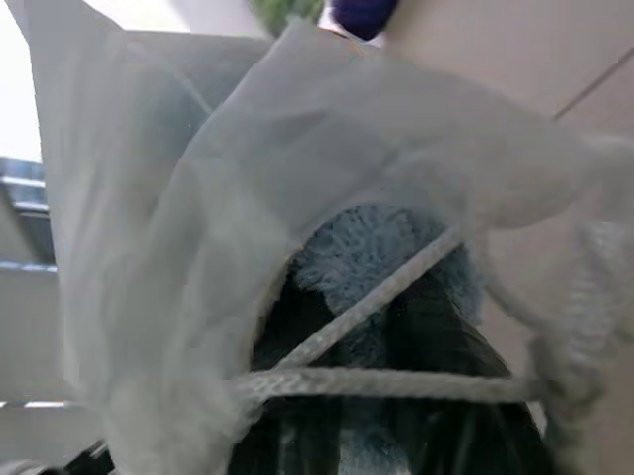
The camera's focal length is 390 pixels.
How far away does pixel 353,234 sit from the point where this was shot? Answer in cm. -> 6.9 cm
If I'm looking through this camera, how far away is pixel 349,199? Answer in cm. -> 7.1 cm
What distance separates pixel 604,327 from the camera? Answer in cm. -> 6.8 cm
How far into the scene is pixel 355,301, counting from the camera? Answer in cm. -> 6.5 cm
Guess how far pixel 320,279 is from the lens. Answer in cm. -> 6.7 cm
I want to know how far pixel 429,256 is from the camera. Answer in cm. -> 6.2 cm
